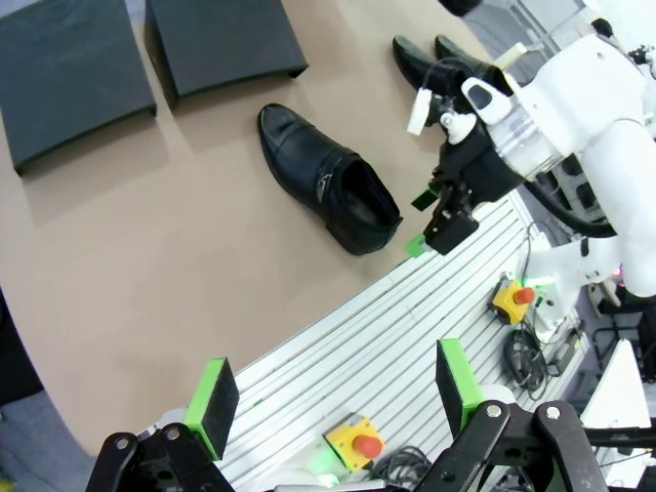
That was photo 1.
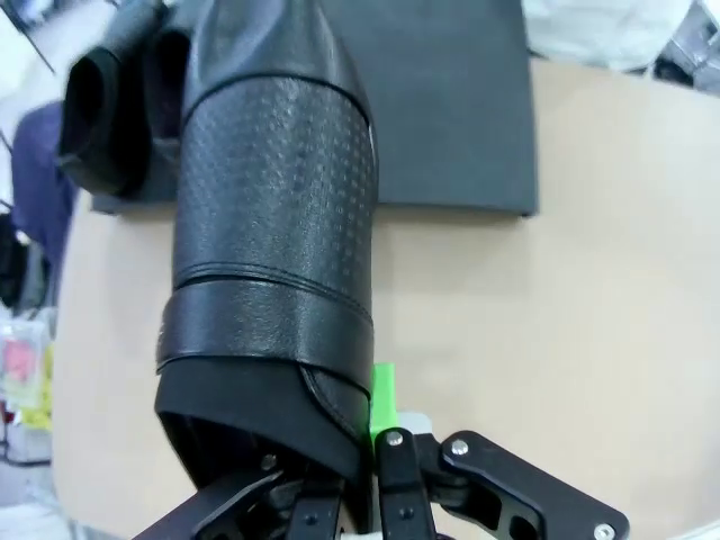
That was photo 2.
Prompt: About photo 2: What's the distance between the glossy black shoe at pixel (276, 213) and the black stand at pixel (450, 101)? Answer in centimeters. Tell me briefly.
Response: It comes to 29.0 cm.

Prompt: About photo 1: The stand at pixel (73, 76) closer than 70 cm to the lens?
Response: yes

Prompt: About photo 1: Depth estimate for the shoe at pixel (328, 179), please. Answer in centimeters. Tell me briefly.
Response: The camera is 48.4 cm from the shoe at pixel (328, 179).

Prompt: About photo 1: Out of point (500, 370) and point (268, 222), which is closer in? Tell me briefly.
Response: Point (268, 222) is in front.

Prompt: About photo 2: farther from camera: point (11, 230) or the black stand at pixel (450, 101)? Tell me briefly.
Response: Probably point (11, 230).

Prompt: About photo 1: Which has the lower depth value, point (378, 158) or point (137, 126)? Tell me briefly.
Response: That would be point (137, 126).

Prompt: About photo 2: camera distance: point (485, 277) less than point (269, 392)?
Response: no

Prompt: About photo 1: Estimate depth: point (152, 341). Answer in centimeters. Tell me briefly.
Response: Its depth is about 42.0 cm.

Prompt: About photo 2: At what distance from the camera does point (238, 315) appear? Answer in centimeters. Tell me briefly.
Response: Point (238, 315) sits about 10.0 cm away.

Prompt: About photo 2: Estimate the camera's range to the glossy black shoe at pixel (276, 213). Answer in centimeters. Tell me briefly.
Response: About 11.0 cm from the camera.

